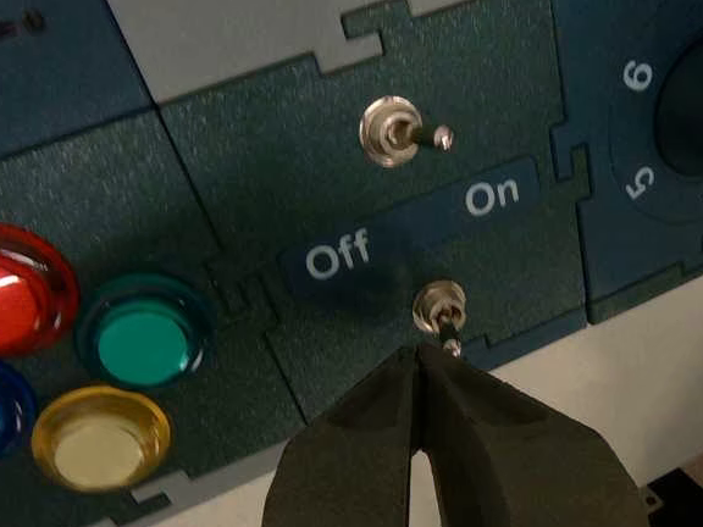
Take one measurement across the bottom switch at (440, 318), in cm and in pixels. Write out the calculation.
Real span ≈ 1.6 cm
Endpoints: (413, 318), (466, 318)
Span in pixels = 466 - 413 = 53 px
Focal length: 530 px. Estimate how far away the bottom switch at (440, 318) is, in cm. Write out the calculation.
Depth = focal length · real span / span in pixels = 530 · 1.6 / 53 = 16.0 cm
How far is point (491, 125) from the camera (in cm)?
14.2
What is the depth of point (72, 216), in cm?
11.9
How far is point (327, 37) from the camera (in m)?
0.12
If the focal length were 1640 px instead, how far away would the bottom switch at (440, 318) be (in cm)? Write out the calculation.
Depth = focal length · real span / span in pixels = 1640 · 1.6 / 53 = 49.5 cm
